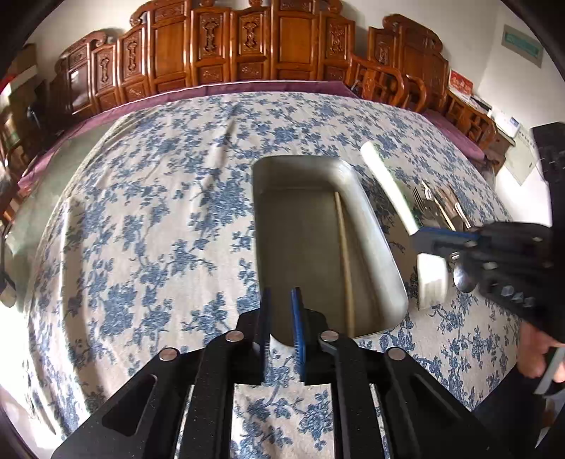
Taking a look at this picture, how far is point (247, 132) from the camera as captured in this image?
37.7 cm

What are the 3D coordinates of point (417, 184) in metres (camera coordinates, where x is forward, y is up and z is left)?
(0.333, 0.103, -0.248)

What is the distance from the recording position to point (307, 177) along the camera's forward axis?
276mm

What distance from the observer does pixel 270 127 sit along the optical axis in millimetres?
395

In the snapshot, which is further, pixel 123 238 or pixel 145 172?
pixel 145 172

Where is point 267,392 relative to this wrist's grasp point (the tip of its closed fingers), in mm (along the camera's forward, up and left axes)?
(25, -98, 13)

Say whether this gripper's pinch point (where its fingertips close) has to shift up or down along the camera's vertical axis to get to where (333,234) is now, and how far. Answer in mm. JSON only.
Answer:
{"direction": "up", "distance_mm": 42}

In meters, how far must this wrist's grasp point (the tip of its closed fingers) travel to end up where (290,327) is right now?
0.078

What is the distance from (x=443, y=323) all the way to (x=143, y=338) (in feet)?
1.096

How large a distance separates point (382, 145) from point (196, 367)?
1.575 ft

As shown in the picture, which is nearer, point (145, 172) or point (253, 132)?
point (145, 172)

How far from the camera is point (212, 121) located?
1.327ft

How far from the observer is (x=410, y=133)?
46.7cm

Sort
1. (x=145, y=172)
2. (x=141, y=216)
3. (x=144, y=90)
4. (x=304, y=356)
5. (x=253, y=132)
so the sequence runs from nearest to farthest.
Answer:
(x=304, y=356) → (x=141, y=216) → (x=145, y=172) → (x=253, y=132) → (x=144, y=90)

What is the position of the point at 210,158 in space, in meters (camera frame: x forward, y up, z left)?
(0.325, 0.134, 0.117)

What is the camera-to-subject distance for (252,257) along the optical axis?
0.230m

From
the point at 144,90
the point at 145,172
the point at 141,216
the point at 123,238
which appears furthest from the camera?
the point at 144,90

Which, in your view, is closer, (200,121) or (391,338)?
(391,338)

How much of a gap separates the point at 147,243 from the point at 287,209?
18.2 cm

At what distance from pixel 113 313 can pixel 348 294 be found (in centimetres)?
25.9

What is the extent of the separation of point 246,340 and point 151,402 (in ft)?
0.144

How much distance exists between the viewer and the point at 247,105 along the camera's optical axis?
46.1cm

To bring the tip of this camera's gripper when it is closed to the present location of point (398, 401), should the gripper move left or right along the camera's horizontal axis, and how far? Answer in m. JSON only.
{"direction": "right", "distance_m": 0.036}

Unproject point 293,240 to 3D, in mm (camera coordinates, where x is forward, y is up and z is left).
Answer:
(244, -1, -12)

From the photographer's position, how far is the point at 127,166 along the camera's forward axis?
31.5 centimetres

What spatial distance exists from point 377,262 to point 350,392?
0.174 m

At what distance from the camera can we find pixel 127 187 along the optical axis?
0.283 m
